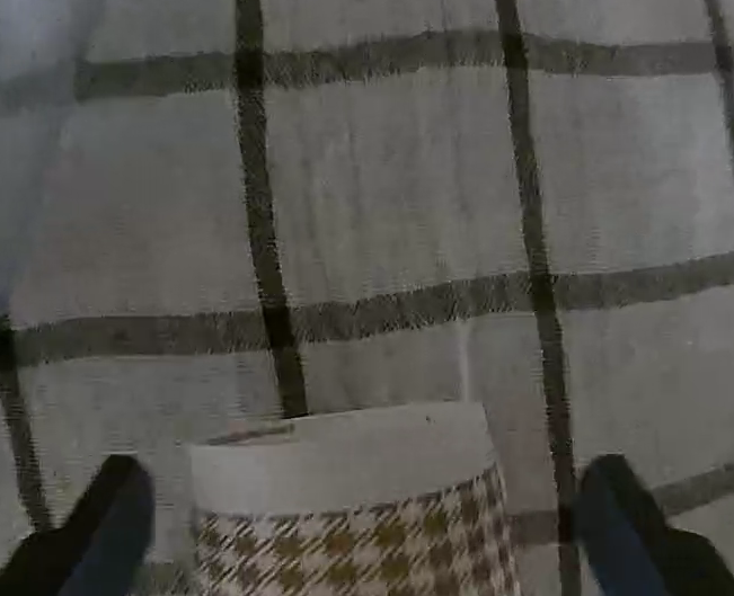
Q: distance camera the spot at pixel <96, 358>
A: 13.3 cm.
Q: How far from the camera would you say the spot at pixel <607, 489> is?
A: 9.9 cm.
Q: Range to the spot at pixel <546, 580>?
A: 14.8 cm.
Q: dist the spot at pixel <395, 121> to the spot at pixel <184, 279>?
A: 5.4 cm.
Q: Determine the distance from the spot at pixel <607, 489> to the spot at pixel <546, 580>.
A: 6.1 cm.
